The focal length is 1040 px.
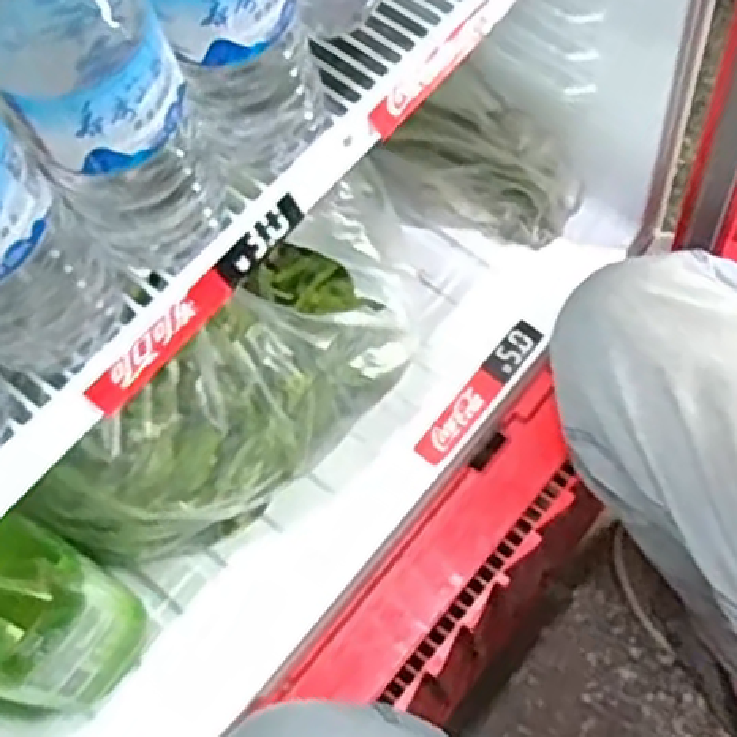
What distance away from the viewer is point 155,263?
471 mm

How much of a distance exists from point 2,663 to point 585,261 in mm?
467

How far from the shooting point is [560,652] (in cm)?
101.5

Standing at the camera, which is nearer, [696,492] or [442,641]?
[696,492]

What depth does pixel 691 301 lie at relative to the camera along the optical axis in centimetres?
61.5

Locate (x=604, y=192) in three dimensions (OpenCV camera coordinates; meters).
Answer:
(0.178, -0.133, 0.761)

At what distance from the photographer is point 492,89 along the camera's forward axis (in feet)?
2.472

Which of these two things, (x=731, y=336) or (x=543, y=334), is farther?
(x=543, y=334)

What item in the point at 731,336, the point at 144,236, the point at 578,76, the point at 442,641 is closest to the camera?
the point at 144,236

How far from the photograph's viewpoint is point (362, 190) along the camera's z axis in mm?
668

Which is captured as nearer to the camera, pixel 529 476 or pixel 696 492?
pixel 696 492

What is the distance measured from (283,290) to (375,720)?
0.255m

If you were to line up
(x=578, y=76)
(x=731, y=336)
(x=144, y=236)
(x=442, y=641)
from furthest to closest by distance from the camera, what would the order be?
(x=442, y=641) > (x=578, y=76) > (x=731, y=336) > (x=144, y=236)

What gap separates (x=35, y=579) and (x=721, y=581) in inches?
14.98

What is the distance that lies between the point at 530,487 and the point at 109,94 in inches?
19.39

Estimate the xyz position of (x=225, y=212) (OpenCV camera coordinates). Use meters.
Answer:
(-0.066, -0.073, 0.485)

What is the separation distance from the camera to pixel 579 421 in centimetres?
68.0

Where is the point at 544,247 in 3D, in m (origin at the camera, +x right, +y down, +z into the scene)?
(0.135, -0.093, 0.781)

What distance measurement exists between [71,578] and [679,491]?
0.346m

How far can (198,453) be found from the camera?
60.7 cm

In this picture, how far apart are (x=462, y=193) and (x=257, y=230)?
1.061ft

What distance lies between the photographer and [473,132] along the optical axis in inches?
29.55

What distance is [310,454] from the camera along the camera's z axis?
25.52 inches
